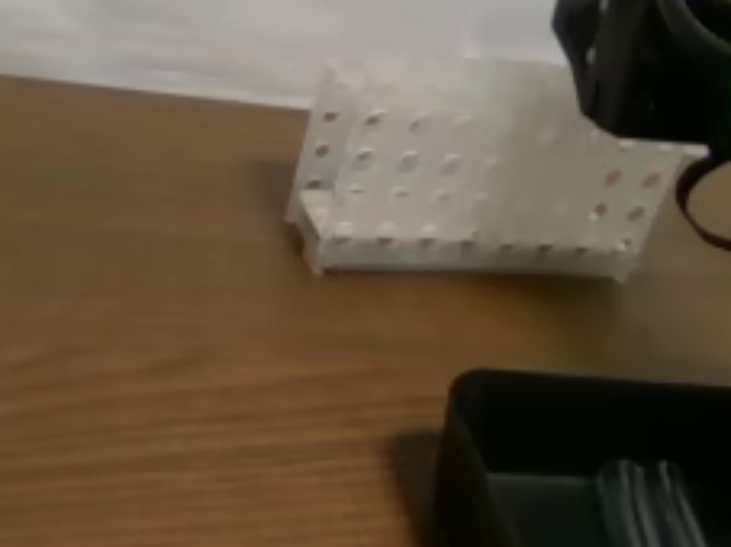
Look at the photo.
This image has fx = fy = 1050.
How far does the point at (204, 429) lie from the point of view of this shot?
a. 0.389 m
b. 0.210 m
a
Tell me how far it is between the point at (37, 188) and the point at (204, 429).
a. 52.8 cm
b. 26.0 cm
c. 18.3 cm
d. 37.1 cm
c
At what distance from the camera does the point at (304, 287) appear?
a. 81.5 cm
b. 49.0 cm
b
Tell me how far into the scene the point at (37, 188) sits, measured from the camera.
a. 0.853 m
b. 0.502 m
b
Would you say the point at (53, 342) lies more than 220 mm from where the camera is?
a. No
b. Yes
b
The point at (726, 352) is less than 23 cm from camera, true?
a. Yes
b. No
b
